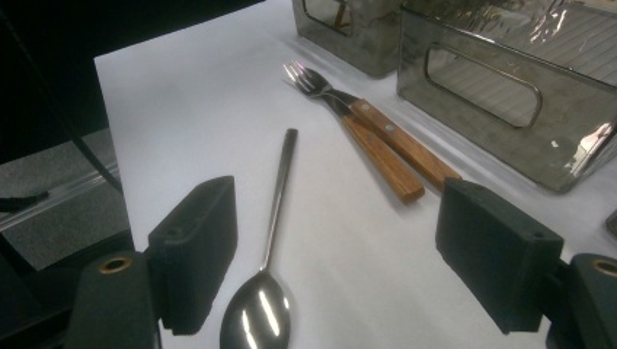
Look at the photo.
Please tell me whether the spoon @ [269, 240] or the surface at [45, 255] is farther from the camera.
the surface at [45, 255]
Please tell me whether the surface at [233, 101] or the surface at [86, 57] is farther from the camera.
the surface at [86, 57]
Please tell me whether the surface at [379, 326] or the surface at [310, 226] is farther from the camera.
the surface at [310, 226]
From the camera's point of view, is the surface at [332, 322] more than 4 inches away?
yep
